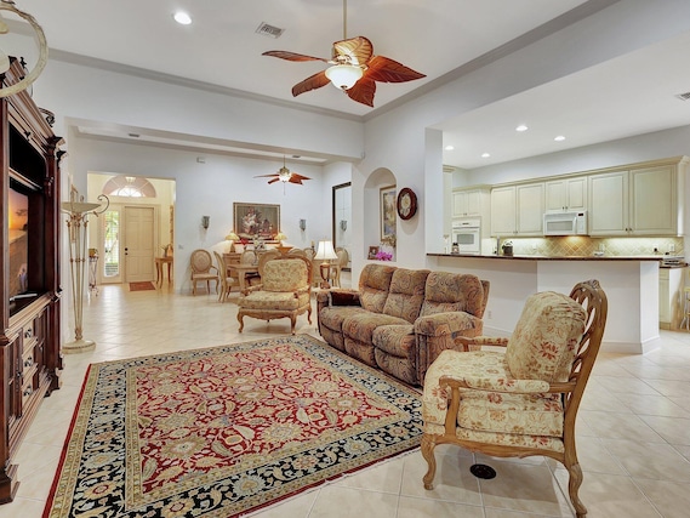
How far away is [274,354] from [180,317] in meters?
2.86

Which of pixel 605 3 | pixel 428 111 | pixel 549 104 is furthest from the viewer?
pixel 428 111

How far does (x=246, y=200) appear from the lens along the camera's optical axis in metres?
9.59

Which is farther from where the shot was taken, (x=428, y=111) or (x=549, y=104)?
(x=428, y=111)

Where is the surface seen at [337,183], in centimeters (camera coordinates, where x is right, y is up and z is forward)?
(-17, 194, 983)

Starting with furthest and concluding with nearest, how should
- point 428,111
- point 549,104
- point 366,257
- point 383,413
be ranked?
point 366,257 → point 428,111 → point 549,104 → point 383,413

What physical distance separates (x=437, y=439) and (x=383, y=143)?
5143 millimetres

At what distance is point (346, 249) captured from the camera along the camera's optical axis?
9.67m

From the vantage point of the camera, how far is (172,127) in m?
5.10

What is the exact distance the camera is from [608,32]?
3.29 m

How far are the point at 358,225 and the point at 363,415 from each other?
468 centimetres

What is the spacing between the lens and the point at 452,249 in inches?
257

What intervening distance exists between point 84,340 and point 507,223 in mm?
7342

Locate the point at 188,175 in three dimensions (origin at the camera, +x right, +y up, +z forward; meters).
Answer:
(-3.59, 1.93, 8.90)

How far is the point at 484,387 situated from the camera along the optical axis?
1.68 meters

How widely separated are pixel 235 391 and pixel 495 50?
4392 millimetres

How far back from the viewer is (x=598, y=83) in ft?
12.5

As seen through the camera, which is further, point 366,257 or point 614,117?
point 366,257

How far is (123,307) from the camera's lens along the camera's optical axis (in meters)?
7.04

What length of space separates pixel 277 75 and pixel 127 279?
879cm

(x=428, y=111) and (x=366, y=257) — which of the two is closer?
(x=428, y=111)

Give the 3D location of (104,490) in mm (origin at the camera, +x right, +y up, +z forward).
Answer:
(-1157, -1120, 1883)

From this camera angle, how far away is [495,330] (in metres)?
4.77
